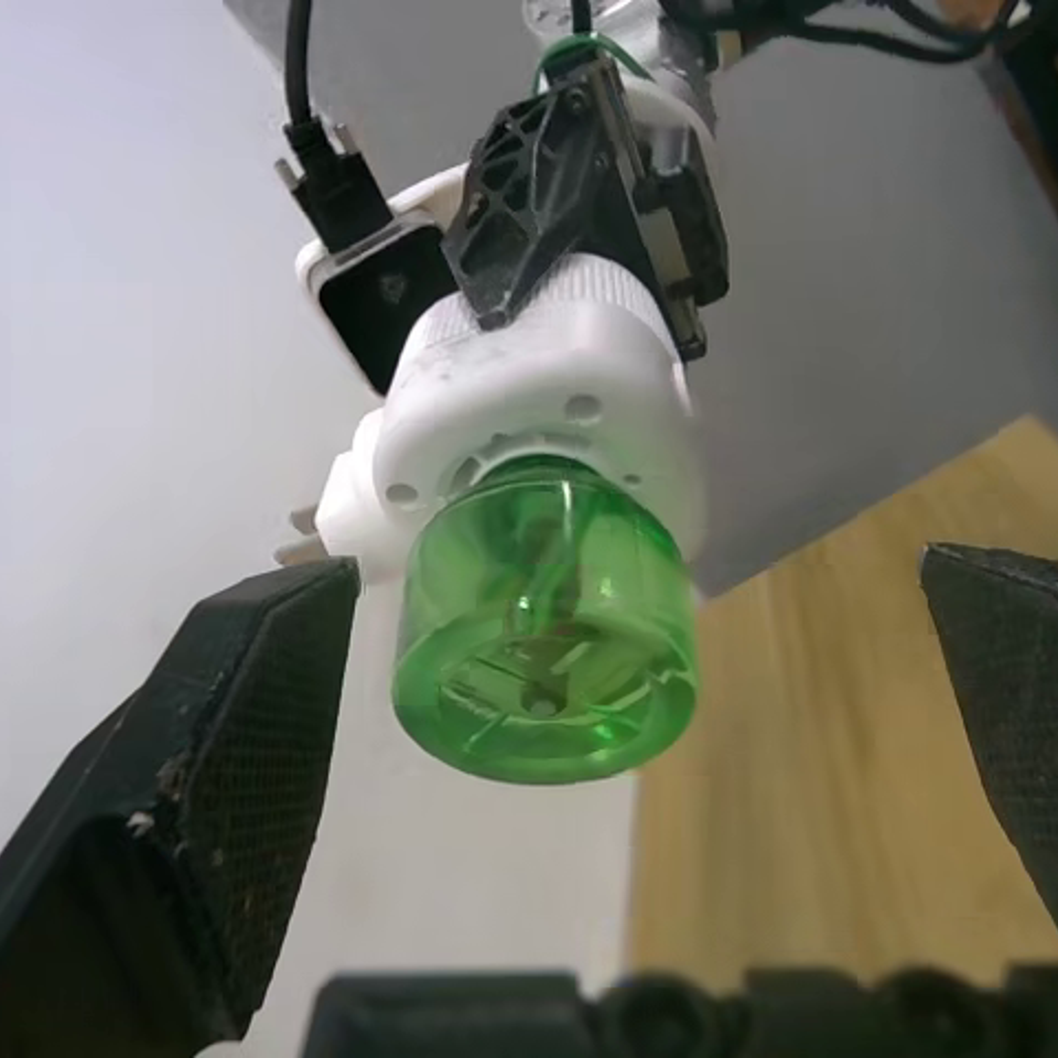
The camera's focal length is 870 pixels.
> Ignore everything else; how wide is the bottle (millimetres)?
It's about 41 mm across.
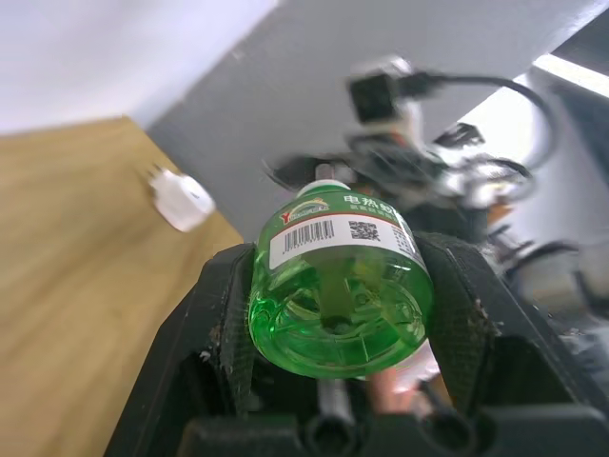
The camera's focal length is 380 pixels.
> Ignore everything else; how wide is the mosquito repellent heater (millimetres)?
It's about 86 mm across.
